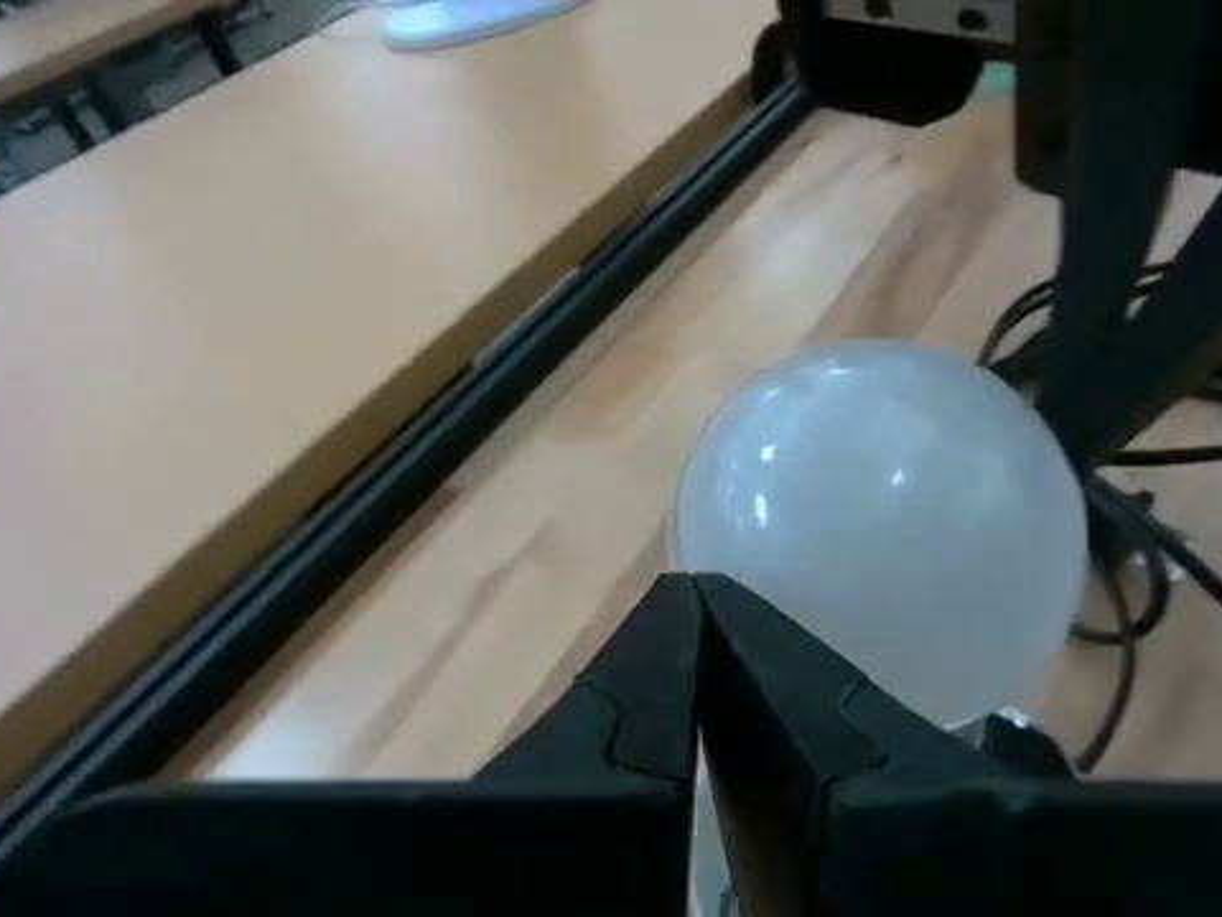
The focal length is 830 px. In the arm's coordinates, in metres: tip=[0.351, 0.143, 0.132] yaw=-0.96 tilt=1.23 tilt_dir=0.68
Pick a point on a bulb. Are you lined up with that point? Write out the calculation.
Bulb: pixel (879, 487)
Going straight down, the gripper lands: below the picture
Offset right in the picture: about 0.027 m
Offset up in the picture: about 0.013 m
Picture right, in the arm's axes = (cos(yaw), sin(yaw)) = (cos(-0.96), sin(-0.96)) = (0.574, -0.819)
Picture up, in the arm's axes = (-sin(yaw), cos(yaw)) = (0.819, 0.574)
Move = offset right * picture right + offset up * picture up = 0.027 * (0.574, -0.819) + 0.013 * (0.819, 0.574) = (0.026, -0.015) m
New position = tip + move = (0.351, 0.143) + (0.026, -0.015) = (0.377, 0.128) m
Distance to move = sqrt(0.026^2 + (-0.015)^2) = 0.030 m
Lined up (within 0.02 m)? 0.030 >= 0.02, so no
